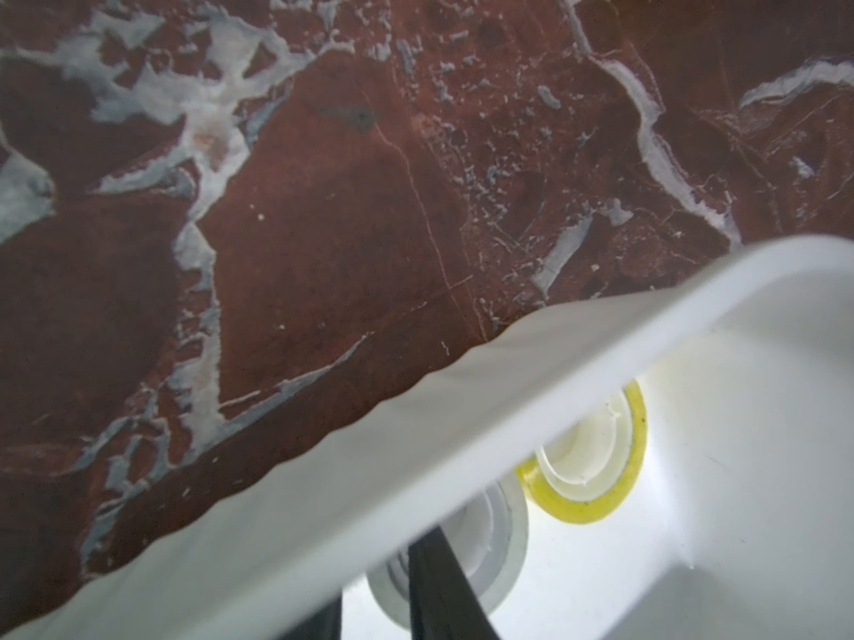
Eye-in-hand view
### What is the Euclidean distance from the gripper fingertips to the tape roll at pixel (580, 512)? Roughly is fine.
~6 cm

